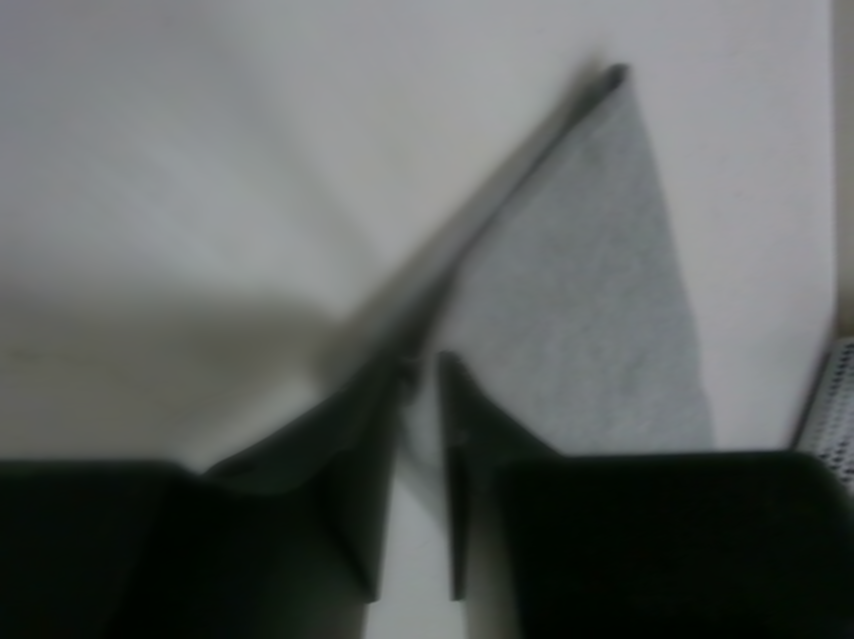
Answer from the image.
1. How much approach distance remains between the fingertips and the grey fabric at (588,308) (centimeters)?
~7.2 cm
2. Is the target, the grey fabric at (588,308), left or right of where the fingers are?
right
